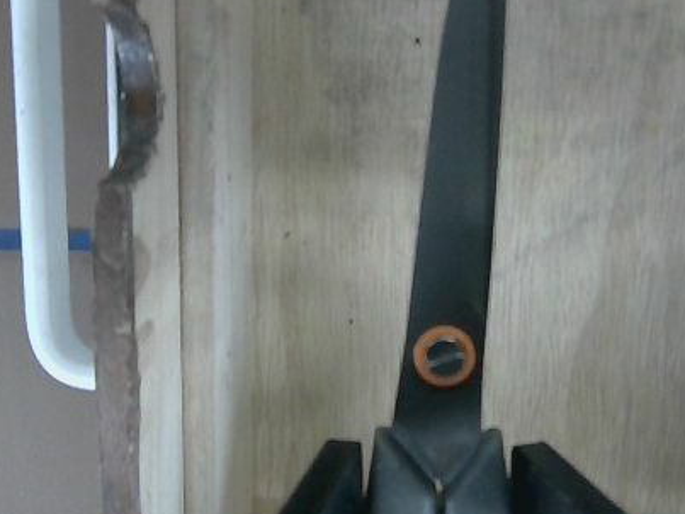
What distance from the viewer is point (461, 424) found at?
0.449 ft

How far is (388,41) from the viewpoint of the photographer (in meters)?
0.230

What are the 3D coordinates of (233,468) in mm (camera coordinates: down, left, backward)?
(65, 33, -243)

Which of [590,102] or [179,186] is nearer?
[179,186]

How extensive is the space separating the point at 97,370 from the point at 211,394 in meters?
0.039

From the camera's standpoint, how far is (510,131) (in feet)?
0.747

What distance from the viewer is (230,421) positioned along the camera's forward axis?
237 millimetres

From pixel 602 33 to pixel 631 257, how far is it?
65mm

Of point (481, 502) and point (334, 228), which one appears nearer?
point (481, 502)

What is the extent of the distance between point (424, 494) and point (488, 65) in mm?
75

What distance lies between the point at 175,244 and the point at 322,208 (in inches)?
2.19

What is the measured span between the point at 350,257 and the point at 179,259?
0.059m

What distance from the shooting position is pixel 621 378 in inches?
9.27

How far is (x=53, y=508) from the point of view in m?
0.390

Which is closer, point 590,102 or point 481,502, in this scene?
point 481,502

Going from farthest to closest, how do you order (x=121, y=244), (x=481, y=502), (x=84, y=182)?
(x=84, y=182), (x=121, y=244), (x=481, y=502)

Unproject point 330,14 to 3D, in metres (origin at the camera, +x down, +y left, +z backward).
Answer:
(-0.071, 0.003, -0.232)

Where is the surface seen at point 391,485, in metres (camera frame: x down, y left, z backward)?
(0.039, -0.008, -0.135)

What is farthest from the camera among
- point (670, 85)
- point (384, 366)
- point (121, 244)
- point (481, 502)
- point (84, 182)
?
point (84, 182)

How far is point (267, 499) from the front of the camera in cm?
25.6

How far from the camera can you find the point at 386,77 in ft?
0.760

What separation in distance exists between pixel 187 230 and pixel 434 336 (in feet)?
0.294

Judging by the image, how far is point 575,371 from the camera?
237mm
